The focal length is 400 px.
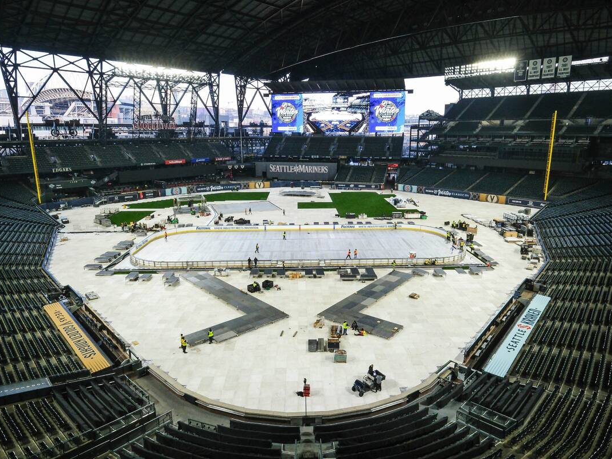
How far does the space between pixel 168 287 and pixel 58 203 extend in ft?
148

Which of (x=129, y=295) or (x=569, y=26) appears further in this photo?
(x=569, y=26)

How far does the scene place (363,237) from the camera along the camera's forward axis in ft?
161

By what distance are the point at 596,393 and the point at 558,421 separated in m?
3.05

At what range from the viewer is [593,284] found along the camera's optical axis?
2903cm

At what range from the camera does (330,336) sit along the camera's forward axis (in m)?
24.7

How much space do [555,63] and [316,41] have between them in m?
42.9

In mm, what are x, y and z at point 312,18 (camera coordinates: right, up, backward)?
(1150, 34778, -65560)

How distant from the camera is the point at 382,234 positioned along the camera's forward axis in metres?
50.5

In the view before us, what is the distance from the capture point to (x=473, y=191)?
246 feet

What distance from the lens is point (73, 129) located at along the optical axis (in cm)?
7807

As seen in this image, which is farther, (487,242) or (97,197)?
(97,197)

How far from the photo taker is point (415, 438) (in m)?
15.1

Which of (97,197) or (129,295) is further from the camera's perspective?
(97,197)

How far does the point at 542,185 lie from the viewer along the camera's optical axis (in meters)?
68.6

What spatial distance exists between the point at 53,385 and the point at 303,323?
14.3m

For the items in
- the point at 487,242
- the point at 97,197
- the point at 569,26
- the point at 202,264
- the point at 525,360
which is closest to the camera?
the point at 525,360

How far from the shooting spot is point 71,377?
1955cm

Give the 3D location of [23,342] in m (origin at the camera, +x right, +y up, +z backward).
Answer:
(-15.52, -6.21, -22.12)

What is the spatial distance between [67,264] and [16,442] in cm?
2831

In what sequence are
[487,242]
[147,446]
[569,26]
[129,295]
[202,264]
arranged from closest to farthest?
[147,446] < [129,295] < [202,264] < [487,242] < [569,26]

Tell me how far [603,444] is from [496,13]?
5659 centimetres

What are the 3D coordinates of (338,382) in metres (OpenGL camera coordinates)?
(1.67, -7.95, -20.62)
